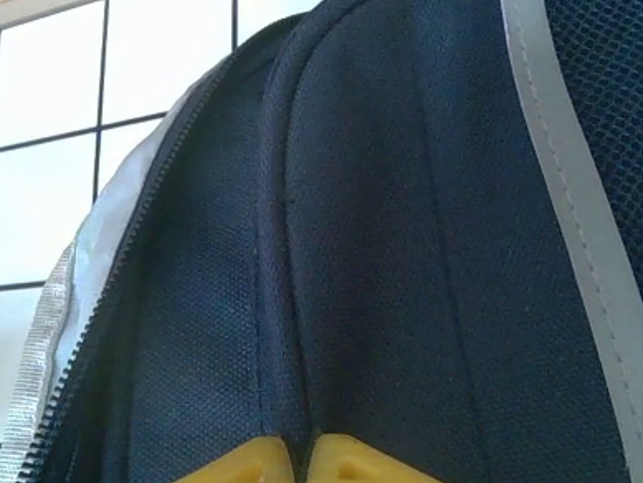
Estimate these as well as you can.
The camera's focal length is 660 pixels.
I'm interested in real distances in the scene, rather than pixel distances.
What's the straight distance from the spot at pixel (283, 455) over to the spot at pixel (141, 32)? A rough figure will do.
40 cm.
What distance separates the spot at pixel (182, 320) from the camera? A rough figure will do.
13 cm.
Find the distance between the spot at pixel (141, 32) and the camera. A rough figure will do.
43 cm.
